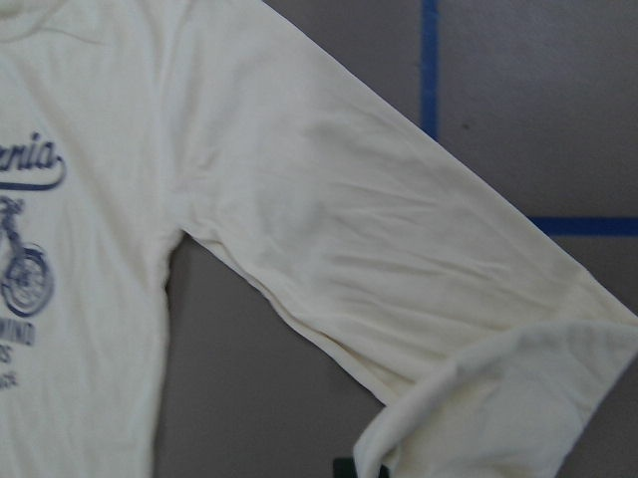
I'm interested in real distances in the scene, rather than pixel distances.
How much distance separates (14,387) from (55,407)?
4.1cm

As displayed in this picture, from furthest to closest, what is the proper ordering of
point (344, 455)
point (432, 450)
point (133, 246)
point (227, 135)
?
1. point (133, 246)
2. point (227, 135)
3. point (344, 455)
4. point (432, 450)

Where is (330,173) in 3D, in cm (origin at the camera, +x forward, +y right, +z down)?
(28.9, 0.6, -4.0)

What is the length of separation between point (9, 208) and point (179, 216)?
162 millimetres

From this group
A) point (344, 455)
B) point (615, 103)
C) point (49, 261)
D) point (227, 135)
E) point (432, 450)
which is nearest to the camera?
point (432, 450)

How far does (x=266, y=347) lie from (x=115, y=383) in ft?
0.382

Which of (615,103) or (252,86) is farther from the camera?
(252,86)

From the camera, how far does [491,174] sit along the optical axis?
0.263 metres

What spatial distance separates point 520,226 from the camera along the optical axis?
25.6 cm

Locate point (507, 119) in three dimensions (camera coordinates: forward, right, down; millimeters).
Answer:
(262, 107, -68)

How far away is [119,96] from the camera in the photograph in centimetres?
33.5

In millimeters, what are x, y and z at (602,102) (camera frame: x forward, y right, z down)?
(249, 153, -74)

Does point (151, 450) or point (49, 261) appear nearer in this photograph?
point (151, 450)

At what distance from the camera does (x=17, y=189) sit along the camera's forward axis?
0.356 metres

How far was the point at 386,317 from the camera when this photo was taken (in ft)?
0.896

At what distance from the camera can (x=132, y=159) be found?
324 millimetres

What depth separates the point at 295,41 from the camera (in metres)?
0.298

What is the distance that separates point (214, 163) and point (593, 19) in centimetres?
23.6

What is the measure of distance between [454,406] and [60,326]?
27.9 cm

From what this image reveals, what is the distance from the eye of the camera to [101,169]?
0.333m

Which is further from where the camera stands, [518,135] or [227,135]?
[227,135]

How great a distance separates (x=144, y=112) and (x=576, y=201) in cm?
28.3

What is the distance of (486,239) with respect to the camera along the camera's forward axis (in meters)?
0.261
